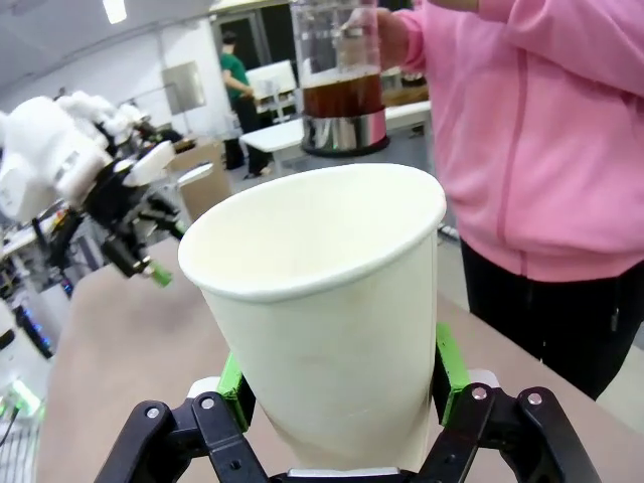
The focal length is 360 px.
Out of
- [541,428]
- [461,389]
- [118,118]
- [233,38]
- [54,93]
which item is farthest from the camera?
[54,93]

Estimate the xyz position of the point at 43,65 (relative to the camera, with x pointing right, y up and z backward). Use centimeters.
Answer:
(-454.5, 300.2, -417.2)

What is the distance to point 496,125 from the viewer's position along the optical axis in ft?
1.159

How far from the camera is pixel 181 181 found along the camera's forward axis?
58.2cm

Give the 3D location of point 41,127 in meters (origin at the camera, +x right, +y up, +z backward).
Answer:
(-0.370, 0.162, -0.364)

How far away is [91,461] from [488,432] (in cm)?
44.3

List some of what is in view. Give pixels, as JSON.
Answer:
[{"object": "cup", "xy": [328, 303]}]

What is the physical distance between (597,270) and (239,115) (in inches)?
176.42

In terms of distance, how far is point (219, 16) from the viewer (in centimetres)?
507.4

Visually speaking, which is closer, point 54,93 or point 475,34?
point 475,34

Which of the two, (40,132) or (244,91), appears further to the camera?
(244,91)

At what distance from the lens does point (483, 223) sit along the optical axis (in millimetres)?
418

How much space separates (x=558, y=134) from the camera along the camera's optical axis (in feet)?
0.966

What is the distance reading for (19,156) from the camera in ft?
1.189

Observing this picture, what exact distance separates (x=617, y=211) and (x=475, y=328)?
8.17 inches

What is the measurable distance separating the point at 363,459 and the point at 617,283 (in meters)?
0.411

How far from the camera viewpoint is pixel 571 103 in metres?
0.271

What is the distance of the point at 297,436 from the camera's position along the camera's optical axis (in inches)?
4.12
